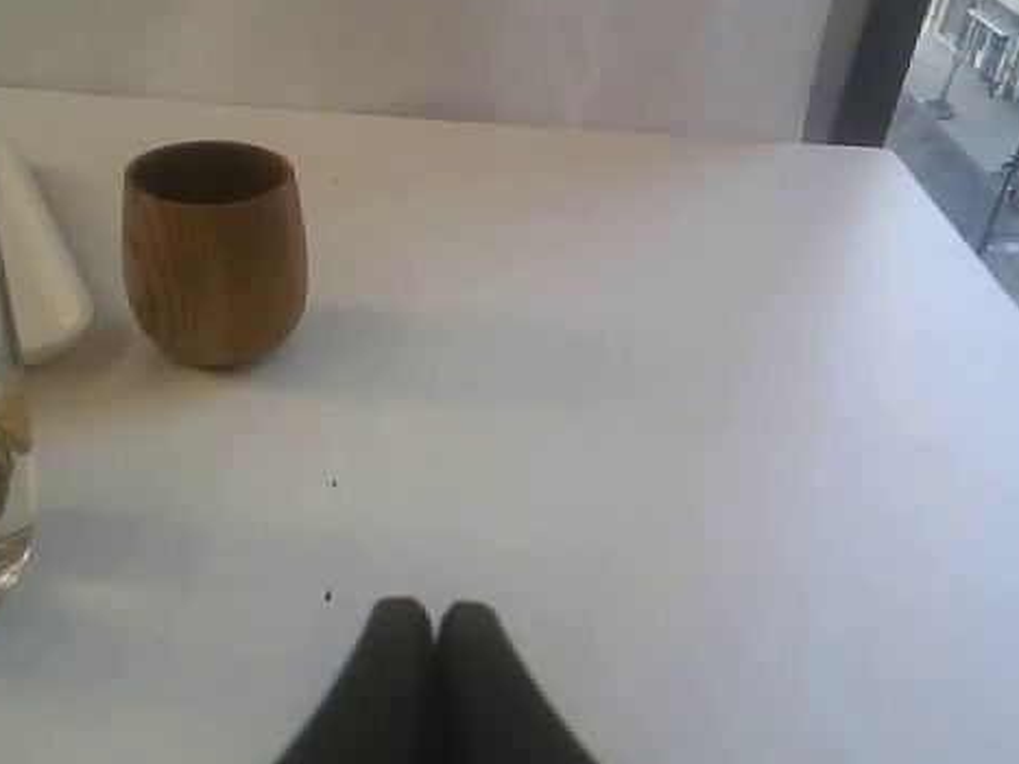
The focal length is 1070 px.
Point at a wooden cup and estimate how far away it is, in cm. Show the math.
Location: (214, 219)
Edge pixels: (214, 142), (214, 367)
Size in the image = 367 - 142 = 225 px
Real size ~ 9.5 cm
Distance from the camera = focal length * real size / size in the image = 1070 * 9.5 / 225 = 45.2 cm
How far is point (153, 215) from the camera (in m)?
0.415
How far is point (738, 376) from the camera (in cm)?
47.8
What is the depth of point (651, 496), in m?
0.407
